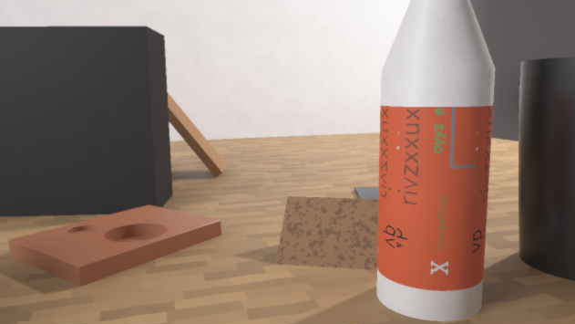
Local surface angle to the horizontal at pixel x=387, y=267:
90 deg
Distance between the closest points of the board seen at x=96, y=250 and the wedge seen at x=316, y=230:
2 inches
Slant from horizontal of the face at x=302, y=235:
38 deg
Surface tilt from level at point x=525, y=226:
86 deg
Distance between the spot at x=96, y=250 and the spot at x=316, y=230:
5 inches
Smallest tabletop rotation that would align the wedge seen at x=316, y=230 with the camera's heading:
79 deg
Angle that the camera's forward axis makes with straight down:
81 deg
